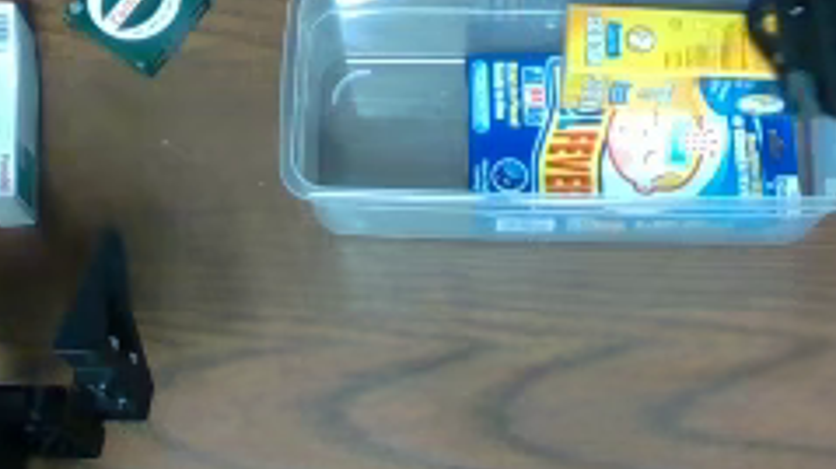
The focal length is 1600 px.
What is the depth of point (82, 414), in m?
0.721
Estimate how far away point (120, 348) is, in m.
0.738
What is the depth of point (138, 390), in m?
0.722
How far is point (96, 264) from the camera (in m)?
0.723
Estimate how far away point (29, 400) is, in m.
0.687
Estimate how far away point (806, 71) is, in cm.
65.5
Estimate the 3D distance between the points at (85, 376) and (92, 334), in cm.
2.4
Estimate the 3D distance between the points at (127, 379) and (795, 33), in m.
0.325
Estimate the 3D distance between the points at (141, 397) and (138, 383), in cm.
0.7
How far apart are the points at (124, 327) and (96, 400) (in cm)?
3.8
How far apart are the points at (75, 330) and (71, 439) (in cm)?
5.0
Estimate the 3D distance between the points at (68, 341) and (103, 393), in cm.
3.2
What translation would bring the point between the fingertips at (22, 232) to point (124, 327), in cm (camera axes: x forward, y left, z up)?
-1.9, -5.1, -4.3
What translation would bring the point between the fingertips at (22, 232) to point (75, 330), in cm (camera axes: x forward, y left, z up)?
-6.3, -3.8, -4.0
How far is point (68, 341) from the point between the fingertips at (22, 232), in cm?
8.8
